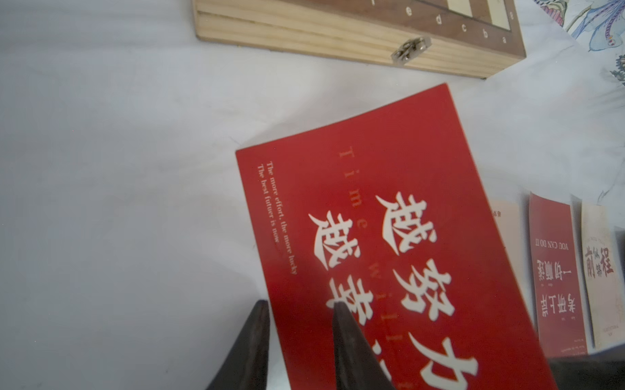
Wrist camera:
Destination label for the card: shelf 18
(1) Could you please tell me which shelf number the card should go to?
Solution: Shelf 18
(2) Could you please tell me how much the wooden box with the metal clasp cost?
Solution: Sorry, the photo can't show that
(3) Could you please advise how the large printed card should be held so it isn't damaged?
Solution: Gently, without bending it
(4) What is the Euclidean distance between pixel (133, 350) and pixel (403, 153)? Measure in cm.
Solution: 11.7 cm
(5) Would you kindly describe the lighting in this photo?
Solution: The lighting is rather dim and soft, with darker areas towards the edges.
